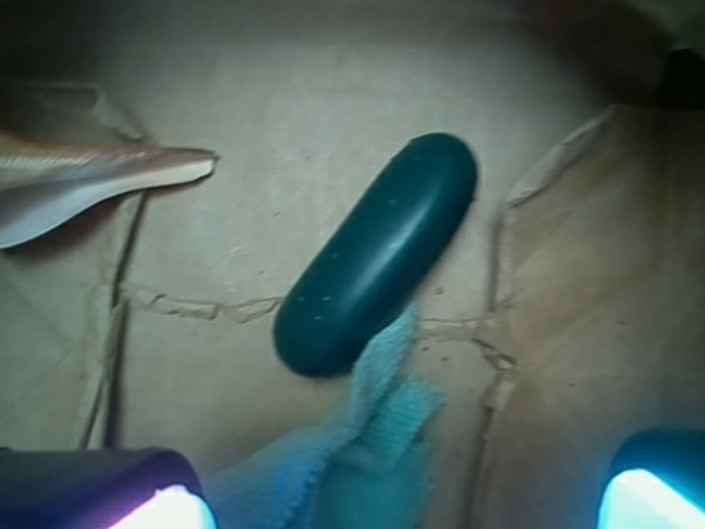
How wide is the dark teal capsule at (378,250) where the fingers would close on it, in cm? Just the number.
2.4
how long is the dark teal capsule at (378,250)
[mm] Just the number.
72
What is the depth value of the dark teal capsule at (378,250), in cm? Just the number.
12.6
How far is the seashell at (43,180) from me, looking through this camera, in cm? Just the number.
12.3
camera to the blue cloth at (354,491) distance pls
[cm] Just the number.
13.4
